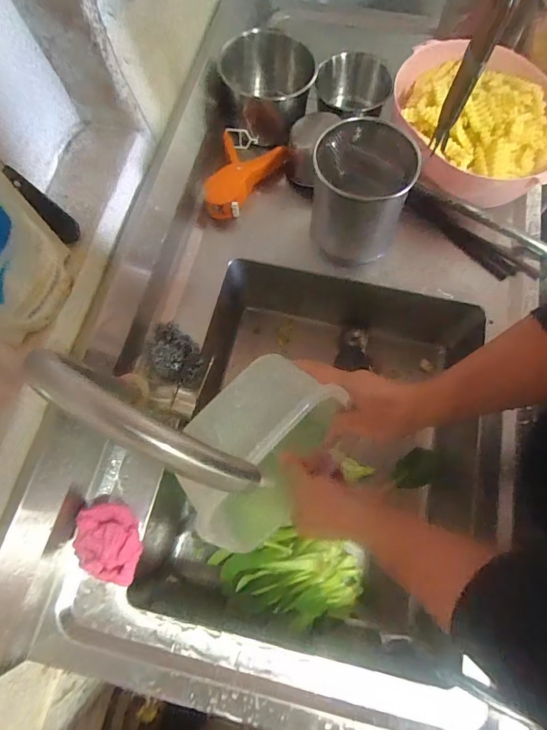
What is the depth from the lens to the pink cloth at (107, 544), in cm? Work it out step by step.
Edges: (108, 500), (108, 583)
Actual size across the view ≈ 10.1 cm
Size in pixels = 583 - 500 = 83 px
Focal length ≈ 410 px
Distance = focal length · actual size / size in pixels = 410 · 10.1 / 83 = 49.9 cm
